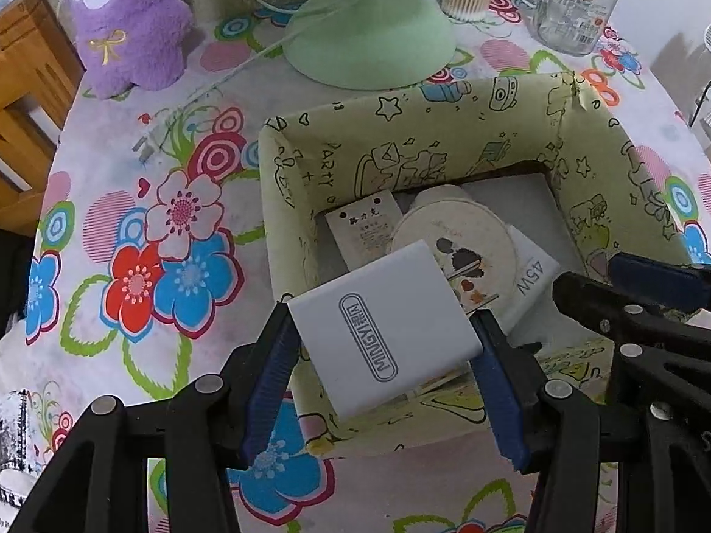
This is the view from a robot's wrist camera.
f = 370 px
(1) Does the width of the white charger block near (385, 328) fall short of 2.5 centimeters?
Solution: no
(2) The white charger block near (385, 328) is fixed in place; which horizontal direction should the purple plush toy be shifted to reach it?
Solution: right
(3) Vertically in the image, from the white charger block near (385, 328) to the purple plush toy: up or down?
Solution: up
